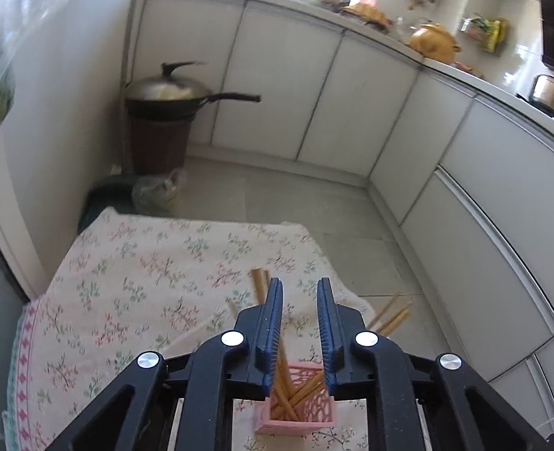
| how much farther the surface at [357, 172] is than the surface at [305, 105] | 0.269 metres |
| the floral cloth at pixel [124, 285] distance from viewpoint | 0.384 metres |
| the small pink plastic lattice basket at pixel [301, 411] or the surface at [276, 90] in front | the small pink plastic lattice basket at pixel [301, 411] |
| camera-to-surface at [394, 123] distance | 1.164 metres |
